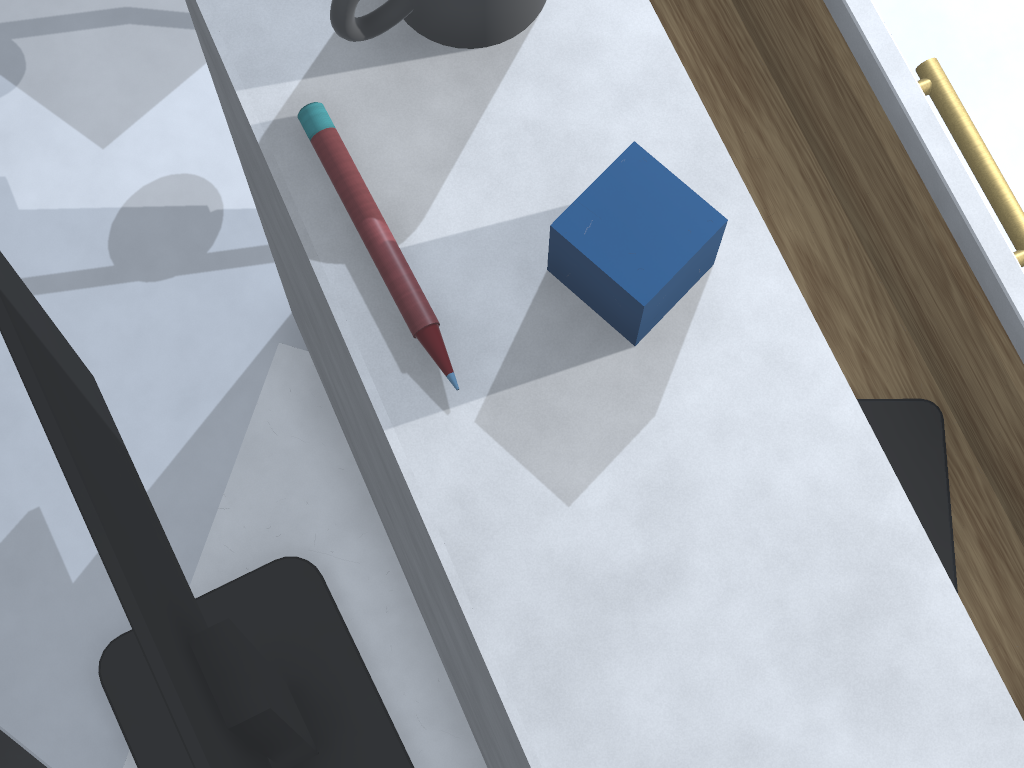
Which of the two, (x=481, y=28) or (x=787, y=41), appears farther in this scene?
(x=787, y=41)

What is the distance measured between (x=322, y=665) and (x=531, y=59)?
60.1 centimetres

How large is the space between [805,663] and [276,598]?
633mm

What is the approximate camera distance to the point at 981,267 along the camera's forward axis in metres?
0.747

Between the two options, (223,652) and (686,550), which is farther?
(223,652)

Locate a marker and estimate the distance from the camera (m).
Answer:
[375,234], 0.720 m

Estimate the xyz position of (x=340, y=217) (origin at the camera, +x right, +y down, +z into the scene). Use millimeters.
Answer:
(-71, -69, 735)

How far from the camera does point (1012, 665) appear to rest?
2.597 ft

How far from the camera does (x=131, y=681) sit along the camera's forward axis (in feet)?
4.040

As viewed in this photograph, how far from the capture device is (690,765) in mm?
671

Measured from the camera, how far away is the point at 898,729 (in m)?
0.675

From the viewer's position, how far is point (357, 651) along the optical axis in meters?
1.240

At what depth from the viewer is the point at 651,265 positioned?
2.223 feet

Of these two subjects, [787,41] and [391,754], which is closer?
[787,41]

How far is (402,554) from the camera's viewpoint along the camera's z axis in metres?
1.119

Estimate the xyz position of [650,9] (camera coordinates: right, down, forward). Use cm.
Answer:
(6.0, -16.2, 76.4)

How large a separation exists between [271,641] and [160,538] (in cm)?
15.3

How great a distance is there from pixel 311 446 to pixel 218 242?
17.6 cm
